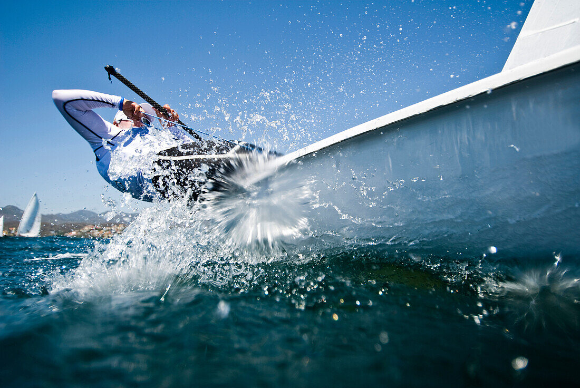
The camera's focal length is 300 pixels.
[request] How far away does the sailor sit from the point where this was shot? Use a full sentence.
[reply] The depth of the sailor is 1.71 meters.
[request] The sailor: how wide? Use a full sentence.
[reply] From the image, the width of the sailor is estimated at 0.44 meters.
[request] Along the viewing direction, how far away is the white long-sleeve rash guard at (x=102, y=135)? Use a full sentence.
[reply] In this image, the depth of the white long-sleeve rash guard at (x=102, y=135) is roughly 1.71 meters.
